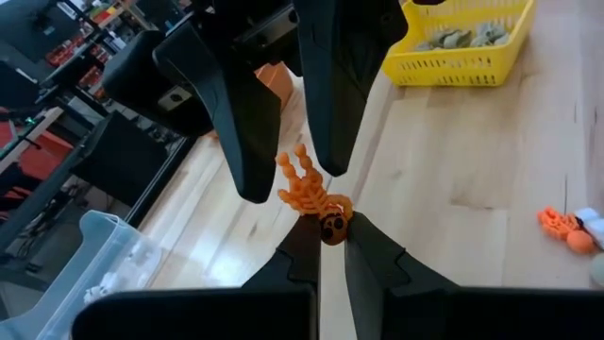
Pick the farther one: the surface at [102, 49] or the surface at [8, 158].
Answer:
surface at [102, 49]
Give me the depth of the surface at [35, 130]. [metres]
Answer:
2.586
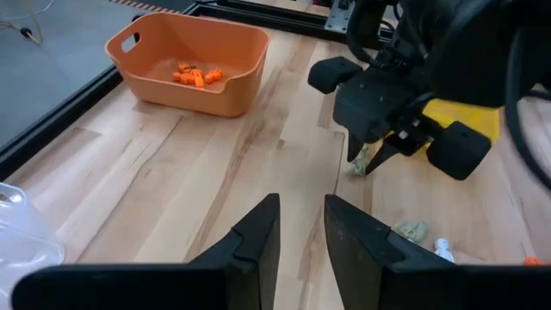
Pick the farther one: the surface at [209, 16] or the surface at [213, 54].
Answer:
surface at [209, 16]
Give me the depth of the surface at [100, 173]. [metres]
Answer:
0.323
